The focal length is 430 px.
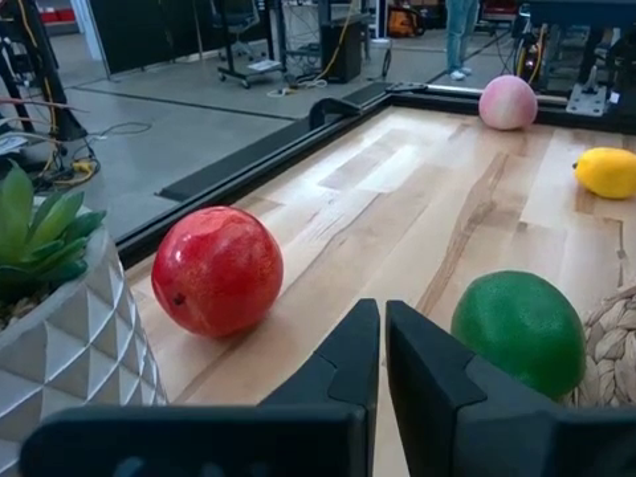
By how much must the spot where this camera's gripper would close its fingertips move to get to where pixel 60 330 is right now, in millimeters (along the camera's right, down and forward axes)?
(-107, 12, 46)

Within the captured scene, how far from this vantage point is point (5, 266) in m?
0.16

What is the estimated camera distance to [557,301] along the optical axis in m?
0.21

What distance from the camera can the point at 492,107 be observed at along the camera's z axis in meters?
0.63

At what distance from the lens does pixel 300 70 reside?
4919mm

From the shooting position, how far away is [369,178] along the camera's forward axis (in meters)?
0.50

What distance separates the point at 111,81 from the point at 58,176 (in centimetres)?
257.9

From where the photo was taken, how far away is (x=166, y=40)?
522.8 cm

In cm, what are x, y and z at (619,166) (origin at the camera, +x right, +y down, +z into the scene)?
(30.4, -7.3, 41.3)

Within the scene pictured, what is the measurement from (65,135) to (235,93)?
5.312ft

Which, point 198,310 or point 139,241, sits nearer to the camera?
point 198,310

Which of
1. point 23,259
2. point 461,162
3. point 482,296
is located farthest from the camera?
point 461,162

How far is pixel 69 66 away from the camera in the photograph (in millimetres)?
5301

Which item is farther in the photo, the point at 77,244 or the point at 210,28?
the point at 210,28

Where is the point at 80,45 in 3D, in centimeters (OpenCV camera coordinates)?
(-291.8, -237.3, 544.1)

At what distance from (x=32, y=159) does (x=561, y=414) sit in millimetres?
3922

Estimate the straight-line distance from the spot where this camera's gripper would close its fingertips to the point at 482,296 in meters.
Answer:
0.13

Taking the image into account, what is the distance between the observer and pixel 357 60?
4.71m

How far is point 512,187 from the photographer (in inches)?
18.36

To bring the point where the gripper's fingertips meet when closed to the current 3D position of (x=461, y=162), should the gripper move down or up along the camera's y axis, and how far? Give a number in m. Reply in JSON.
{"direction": "up", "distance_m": 0.117}

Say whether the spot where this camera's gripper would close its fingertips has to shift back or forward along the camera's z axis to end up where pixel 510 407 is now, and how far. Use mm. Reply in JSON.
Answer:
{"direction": "back", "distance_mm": 53}

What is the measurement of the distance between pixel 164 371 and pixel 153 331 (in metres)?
0.04

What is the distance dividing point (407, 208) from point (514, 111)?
12.13 inches

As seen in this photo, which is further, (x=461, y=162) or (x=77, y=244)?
(x=461, y=162)

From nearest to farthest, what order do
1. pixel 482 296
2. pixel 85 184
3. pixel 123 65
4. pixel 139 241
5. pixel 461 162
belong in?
pixel 482 296 → pixel 139 241 → pixel 461 162 → pixel 85 184 → pixel 123 65

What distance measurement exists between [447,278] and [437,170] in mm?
219

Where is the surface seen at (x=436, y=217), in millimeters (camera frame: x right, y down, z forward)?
(118, -20, 418)
